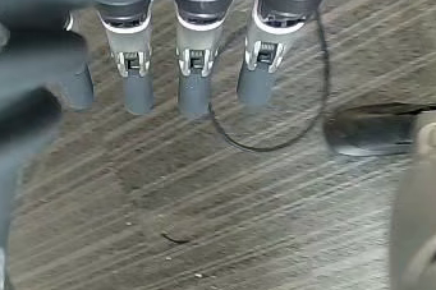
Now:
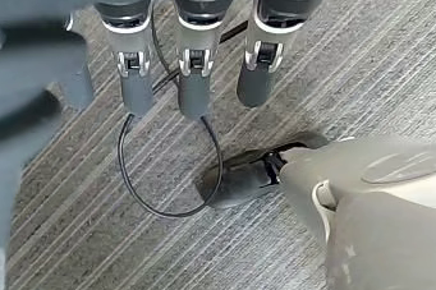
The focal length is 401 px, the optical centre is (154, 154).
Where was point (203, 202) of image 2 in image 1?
[324, 139]
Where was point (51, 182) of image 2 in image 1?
hidden
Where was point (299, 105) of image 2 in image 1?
out of view
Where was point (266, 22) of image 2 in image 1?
on the gripper
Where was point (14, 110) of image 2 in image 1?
on the gripper
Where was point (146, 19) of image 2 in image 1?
on the gripper
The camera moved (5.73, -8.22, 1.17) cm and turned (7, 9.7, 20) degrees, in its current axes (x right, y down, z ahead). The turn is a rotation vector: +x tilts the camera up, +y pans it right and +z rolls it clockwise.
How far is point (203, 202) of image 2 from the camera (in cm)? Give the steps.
Same point in image 1: (324, 139)
Lens distortion: small
With the camera's turn undone = (324, 139) rotated by (-7, -9.7, -20) degrees = (243, 144)
Shift in y = 144 - 202 = -58 px
Pixels from centre = 144 - 154 = -10 px
Depth = (focal length * move down - pixels from centre * move ahead) / shift = (401 * (-8.22) - (-10) * 1.17) / (-58) = (-3296.22 - (-11.7)) / (-58) = -3284.52 / (-58) = 56.6 cm
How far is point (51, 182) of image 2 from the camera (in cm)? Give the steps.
Same point in image 1: hidden, so can't triangulate
Estimated depth ≈ 56.5 cm
